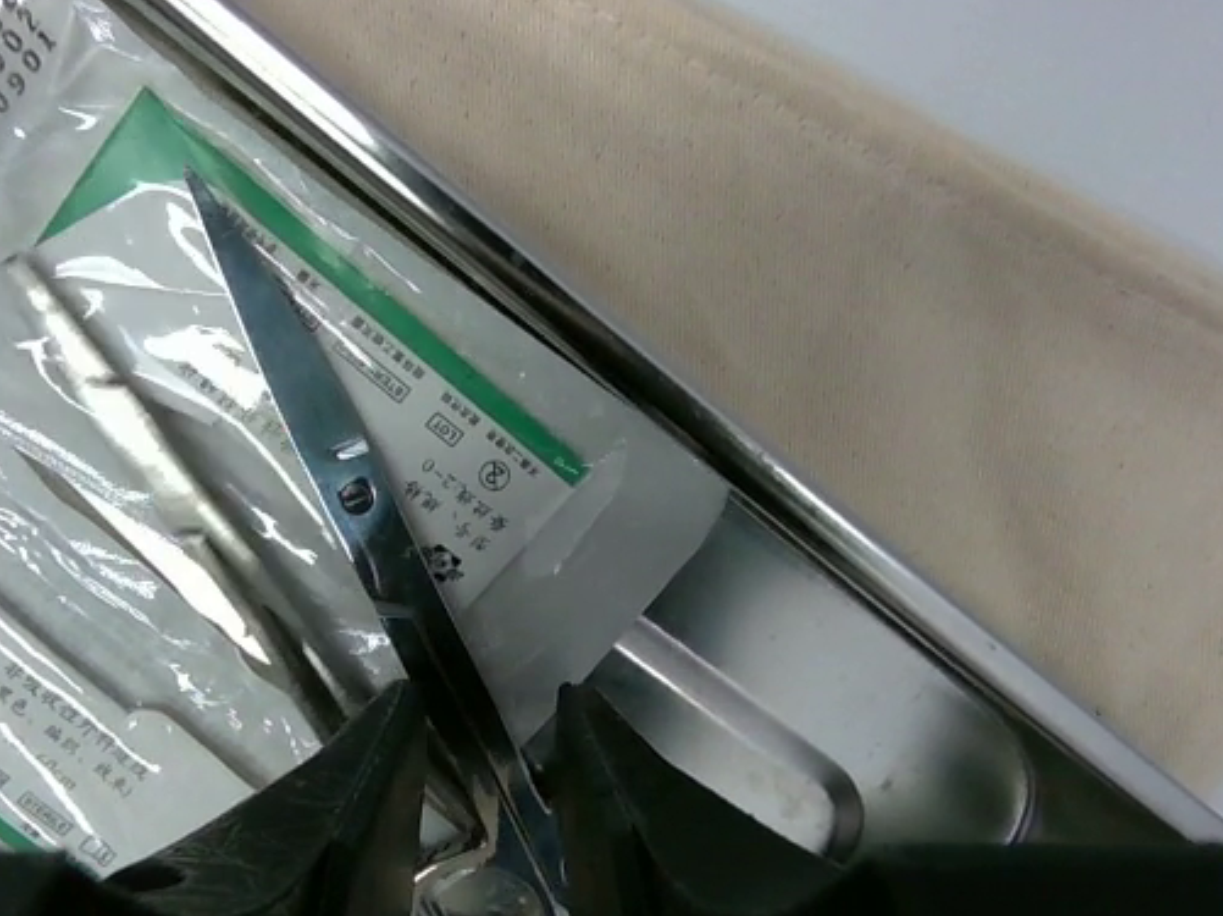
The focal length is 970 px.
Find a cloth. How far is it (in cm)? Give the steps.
Location: (1036, 399)
Endpoints: (709, 395), (926, 124)
Size in pixels = sqrt((926 - 709)^2 + (395 - 124)^2) = 347 px
True size: about 4.6 cm
Distance = focal length * true size / size in pixels = 970 * 4.6 / 347 = 12.9 cm
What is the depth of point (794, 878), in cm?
7.1
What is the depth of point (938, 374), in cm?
14.0
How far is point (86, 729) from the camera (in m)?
0.140
